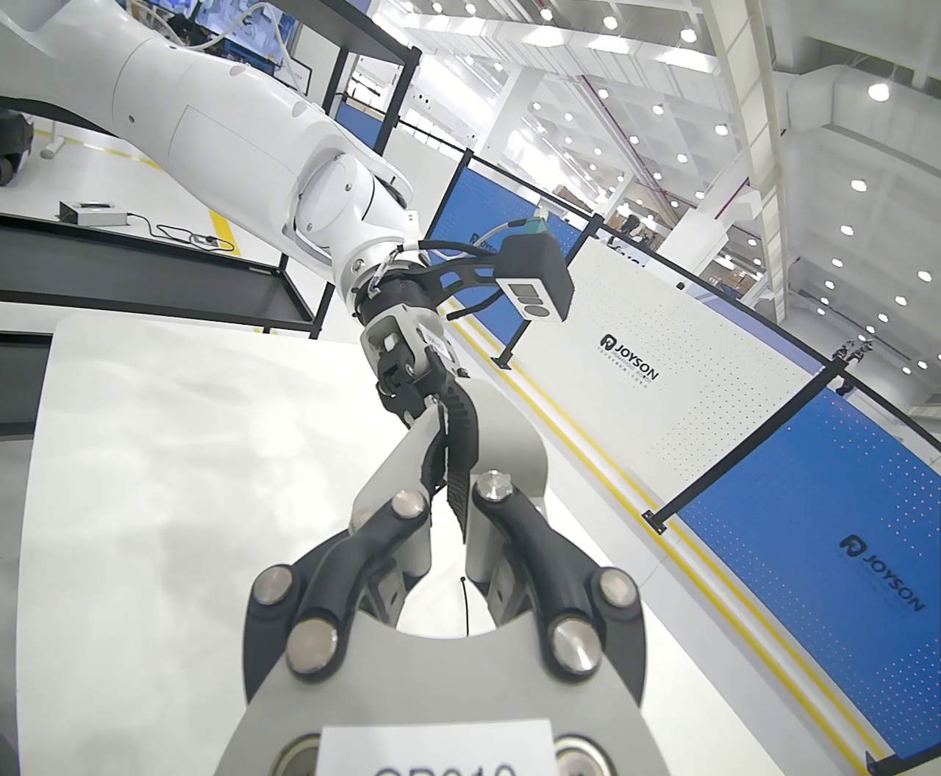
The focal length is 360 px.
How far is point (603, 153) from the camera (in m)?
5.169
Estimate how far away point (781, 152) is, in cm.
429.1
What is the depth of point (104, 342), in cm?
38.4
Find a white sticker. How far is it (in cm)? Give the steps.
Location: (517, 747)
Edges: (319, 748), (553, 748)
Span in pixels = 553 − 319 = 234 px
Actual span ≈ 3.2 cm
Depth = focal length × actual span / span in pixels = 360 × 3.2 / 234 = 4.9 cm
